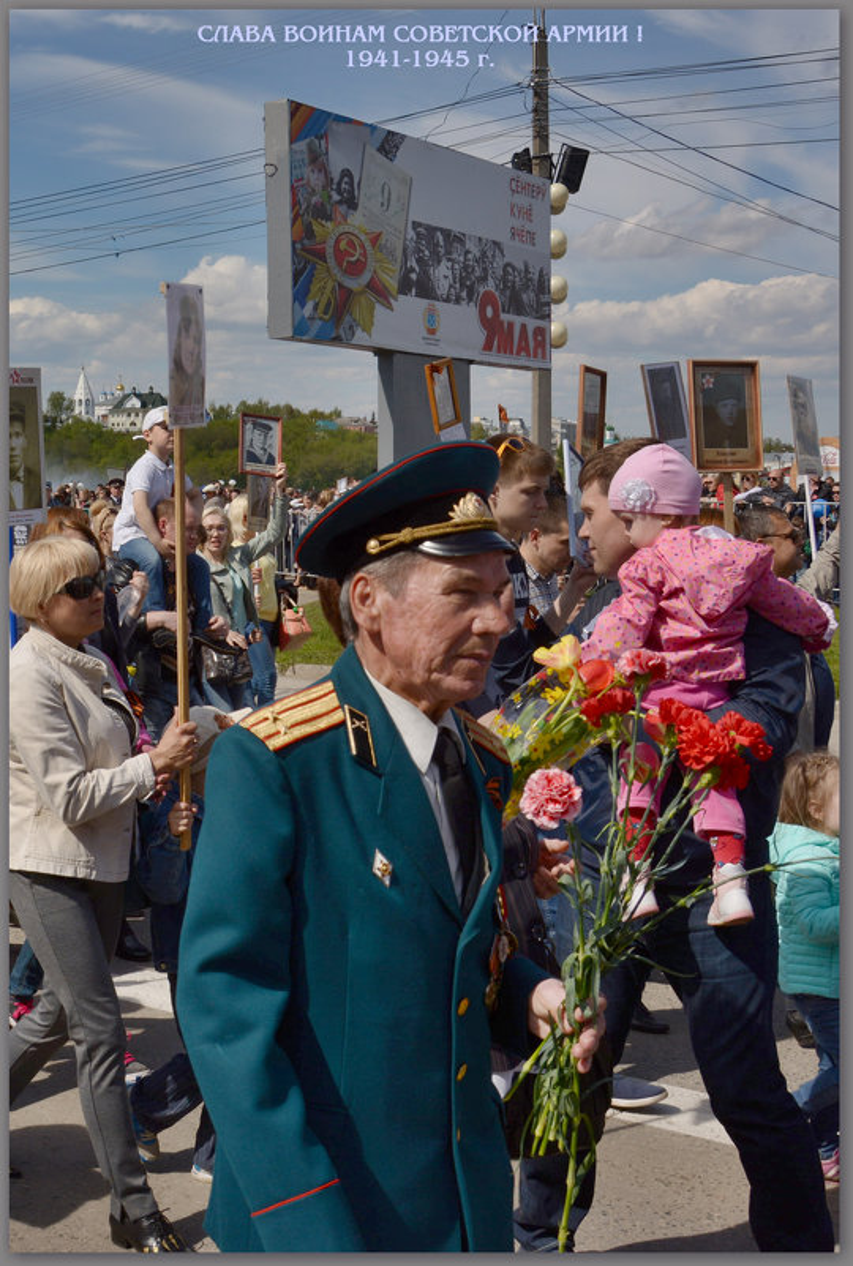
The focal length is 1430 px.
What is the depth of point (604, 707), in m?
2.732
